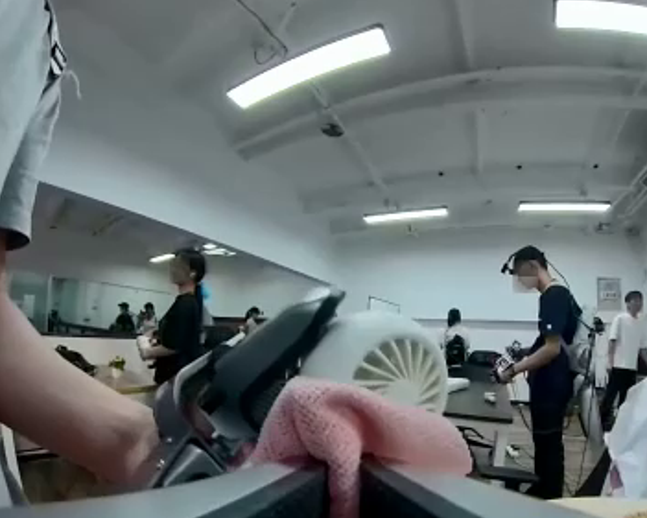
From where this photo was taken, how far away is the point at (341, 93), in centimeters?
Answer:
about 291.1 centimeters
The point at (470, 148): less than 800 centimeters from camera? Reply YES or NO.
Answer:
YES
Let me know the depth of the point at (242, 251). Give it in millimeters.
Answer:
about 3787 millimeters
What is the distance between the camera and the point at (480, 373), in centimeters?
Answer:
about 255.0 centimeters
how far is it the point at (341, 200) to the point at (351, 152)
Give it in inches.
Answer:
about 40.9 inches
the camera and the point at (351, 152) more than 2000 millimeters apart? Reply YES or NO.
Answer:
YES
